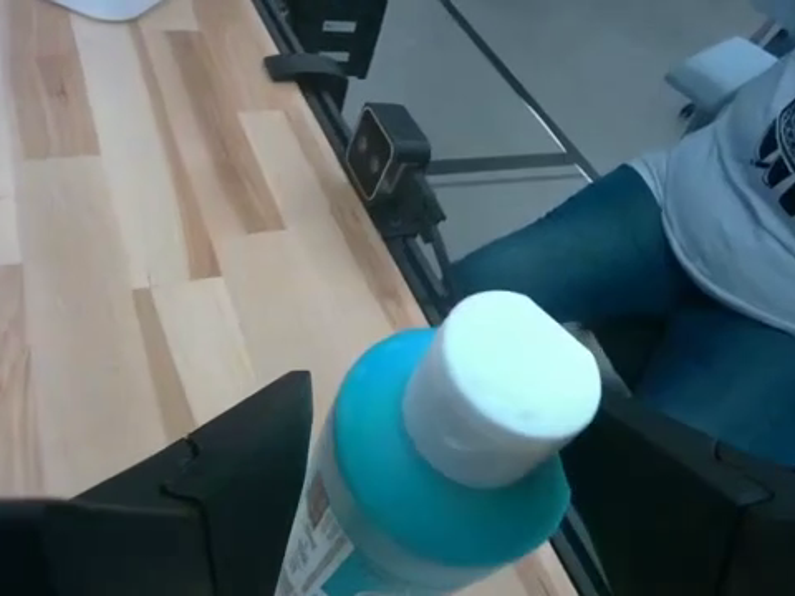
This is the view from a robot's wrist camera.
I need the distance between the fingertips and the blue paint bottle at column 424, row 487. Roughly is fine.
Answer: 1 inch.
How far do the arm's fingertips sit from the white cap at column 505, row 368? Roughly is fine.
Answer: 1 inch.
